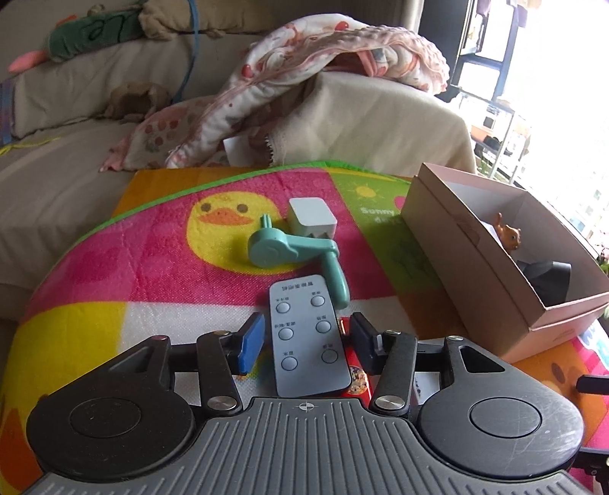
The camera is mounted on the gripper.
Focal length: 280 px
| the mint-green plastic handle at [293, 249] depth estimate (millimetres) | 200 |
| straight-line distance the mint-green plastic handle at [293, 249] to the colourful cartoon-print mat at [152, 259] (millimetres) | 105 |
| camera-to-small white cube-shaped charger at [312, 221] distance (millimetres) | 229 |
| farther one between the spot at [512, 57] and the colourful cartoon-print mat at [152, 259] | spot at [512, 57] |
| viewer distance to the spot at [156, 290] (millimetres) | 169 |
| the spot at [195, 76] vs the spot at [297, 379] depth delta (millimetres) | 609 |
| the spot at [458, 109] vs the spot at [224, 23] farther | spot at [458, 109] |
